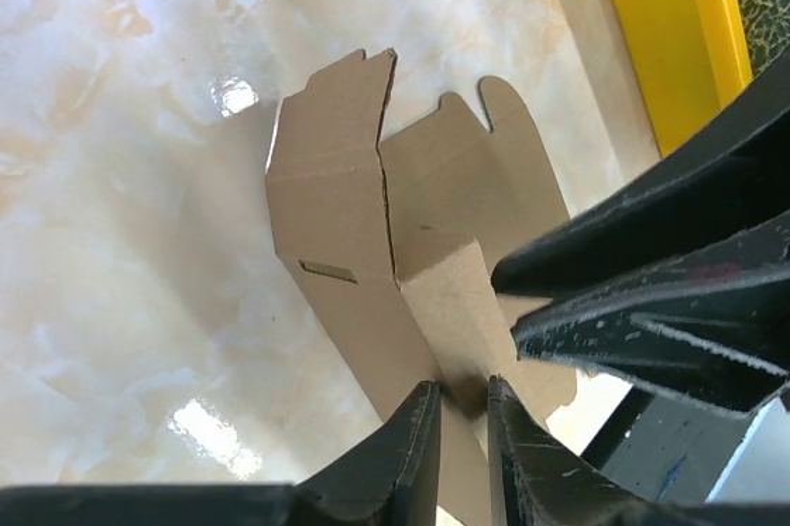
What's the camera depth reading for the yellow tray at (x=682, y=28)?
(A) 25 cm
(B) 18 cm
Answer:
A
aim check on the paper box at (x=418, y=261), tolerance 2 cm
(A) No
(B) Yes
Answer:
A
Relative to the hand, does the yellow tray at (x=682, y=28) fall on the left or right?
(A) right
(B) left
Answer:
A
